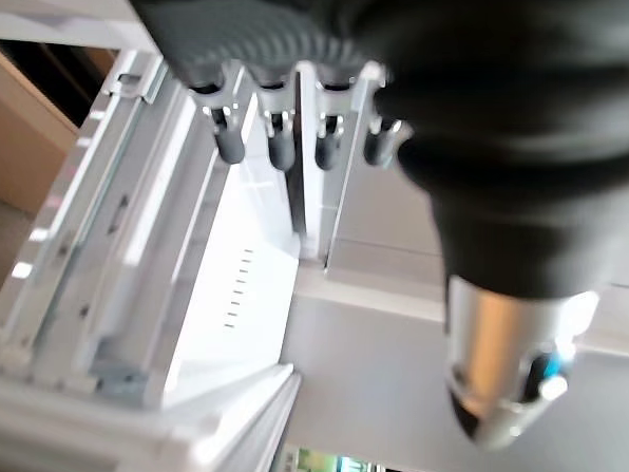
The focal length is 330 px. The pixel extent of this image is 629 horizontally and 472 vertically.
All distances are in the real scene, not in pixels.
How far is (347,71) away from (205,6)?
6.8 cm

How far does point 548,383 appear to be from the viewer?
0.235 feet

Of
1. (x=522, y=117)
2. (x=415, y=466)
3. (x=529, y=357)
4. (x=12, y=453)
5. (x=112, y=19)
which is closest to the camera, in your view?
(x=522, y=117)

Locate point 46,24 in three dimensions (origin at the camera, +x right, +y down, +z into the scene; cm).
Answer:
(-13.8, -10.9, 17.8)

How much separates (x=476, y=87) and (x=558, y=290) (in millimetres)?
39

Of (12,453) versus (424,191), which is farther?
(12,453)

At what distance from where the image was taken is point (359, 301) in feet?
2.378

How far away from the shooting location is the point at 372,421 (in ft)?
2.057

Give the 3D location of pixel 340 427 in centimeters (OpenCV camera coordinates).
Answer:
(5.1, 37.6, 62.5)

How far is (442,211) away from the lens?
2.46 inches

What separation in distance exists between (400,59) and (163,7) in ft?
0.152

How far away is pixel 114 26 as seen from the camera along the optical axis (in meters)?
0.179

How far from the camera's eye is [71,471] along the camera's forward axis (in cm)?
9.3

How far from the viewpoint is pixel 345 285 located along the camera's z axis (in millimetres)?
738

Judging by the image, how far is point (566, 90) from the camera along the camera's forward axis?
44 millimetres

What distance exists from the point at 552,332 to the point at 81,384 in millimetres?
154

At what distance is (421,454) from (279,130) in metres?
0.674

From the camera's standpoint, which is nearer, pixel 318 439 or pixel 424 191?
pixel 424 191

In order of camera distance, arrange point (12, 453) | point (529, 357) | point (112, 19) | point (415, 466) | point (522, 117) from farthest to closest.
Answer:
point (415, 466)
point (112, 19)
point (12, 453)
point (529, 357)
point (522, 117)

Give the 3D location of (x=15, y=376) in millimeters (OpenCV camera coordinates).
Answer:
(-115, 54, 123)

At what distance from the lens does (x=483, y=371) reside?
0.246 ft

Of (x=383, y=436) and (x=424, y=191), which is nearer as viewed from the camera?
(x=424, y=191)
